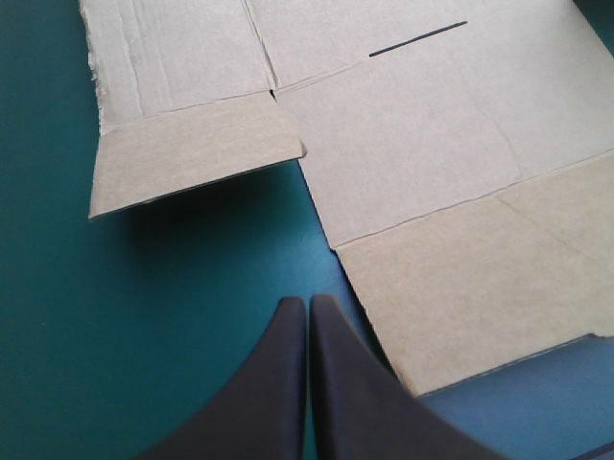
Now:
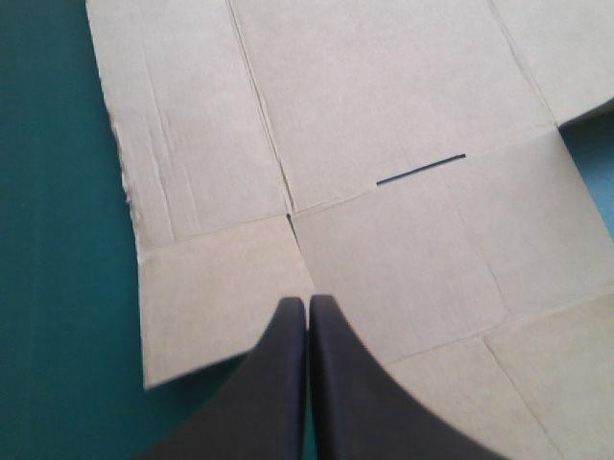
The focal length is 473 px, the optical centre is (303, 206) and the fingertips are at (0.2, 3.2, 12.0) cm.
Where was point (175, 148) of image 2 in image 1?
[148, 30]
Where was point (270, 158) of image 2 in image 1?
[251, 38]
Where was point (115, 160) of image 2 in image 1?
[83, 41]
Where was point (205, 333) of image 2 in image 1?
[167, 172]
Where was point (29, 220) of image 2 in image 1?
out of view
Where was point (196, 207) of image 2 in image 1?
[168, 83]
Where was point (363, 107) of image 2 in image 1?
out of view
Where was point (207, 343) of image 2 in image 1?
[168, 179]
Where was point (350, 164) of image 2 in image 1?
[340, 39]
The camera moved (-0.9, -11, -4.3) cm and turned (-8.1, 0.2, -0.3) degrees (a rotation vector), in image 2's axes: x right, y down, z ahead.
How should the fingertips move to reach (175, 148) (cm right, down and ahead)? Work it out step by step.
Match in image 1: (148, 30)
Lens distortion: small
Corrected for the turn = (148, 30) rotated by (8.1, -0.2, 0.3) degrees = (137, -52)
Shift in y = -52 − 148 = -200 px
Pixels from centre = -52 − 206 = -258 px
Depth = (focal length × move down − pixels from centre × move ahead) ÷ shift = (473 × (-11) − (-258) × (-4.3)) ÷ (-200) = (-5203 − 1109.4) ÷ (-200) = -6312.4 ÷ (-200) = 31.6 cm
Right of the camera = (x − centre x) × depth ÷ focal length = (175 − 303) × 31.6 ÷ 473 = -8.6 cm
Down from the camera = (y − centre y) × depth ÷ focal length = (148 − 206) × 31.6 ÷ 473 = -3.9 cm
Offset = (right, down, depth) − fingertips = (-8.6, -3.9, 31.6) − (0.2, 3.2, 12.0) = (-8.8, -7.1, 19.6) cm
Between the fingers? no
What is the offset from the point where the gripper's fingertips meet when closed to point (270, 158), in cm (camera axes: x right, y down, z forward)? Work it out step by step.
Match in image 1: (251, 38)
Lens distortion: small
Corrected for the turn = (251, 38) rotated by (8.1, -0.2, 0.3) degrees = (247, -42)
Shift in y = -42 − 158 = -200 px
Pixels from centre = -42 − 206 = -248 px
Depth = (focal length × move down − pixels from centre × move ahead) ÷ shift = (473 × (-11) − (-248) × (-4.3)) ÷ (-200) = (-5203 − 1066.4) ÷ (-200) = -6269.4 ÷ (-200) = 31.3 cm
Right of the camera = (x − centre x) × depth ÷ focal length = (270 − 303) × 31.3 ÷ 473 = -2.2 cm
Down from the camera = (y − centre y) × depth ÷ focal length = (158 − 206) × 31.3 ÷ 473 = -3.2 cm
Offset = (right, down, depth) − fingertips = (-2.2, -3.2, 31.3) − (0.2, 3.2, 12.0) = (-2.4, -6.4, 19.3) cm
Between the fingers? no
